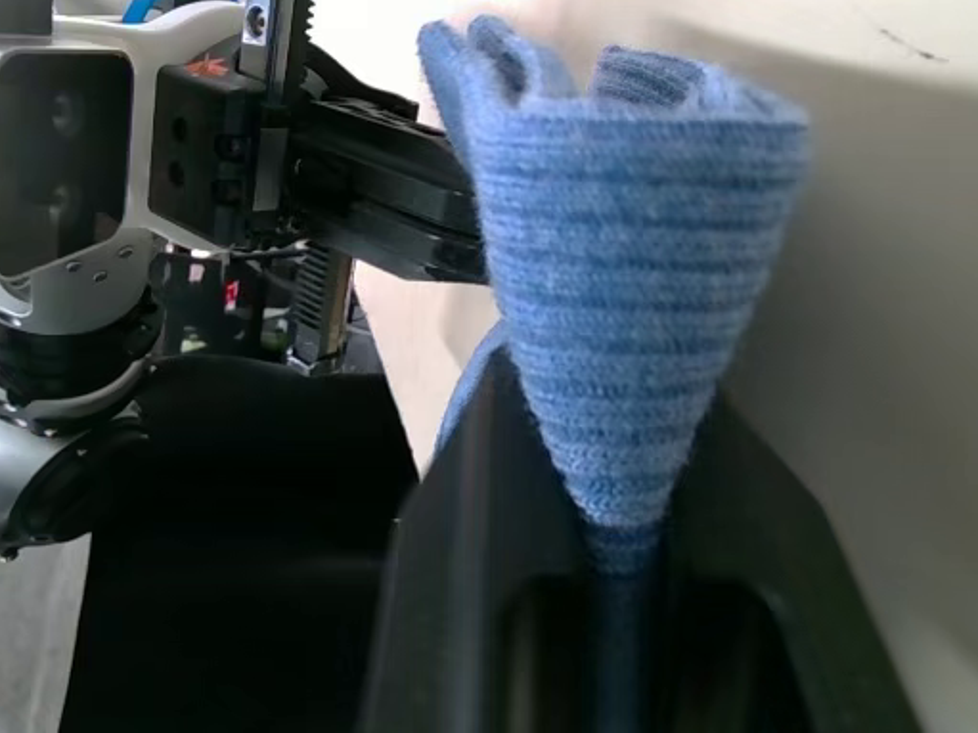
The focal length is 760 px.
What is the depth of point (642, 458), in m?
0.061
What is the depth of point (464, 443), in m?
0.068
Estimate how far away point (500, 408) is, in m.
0.069
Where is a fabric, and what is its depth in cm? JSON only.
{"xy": [638, 196], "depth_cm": 5.8}
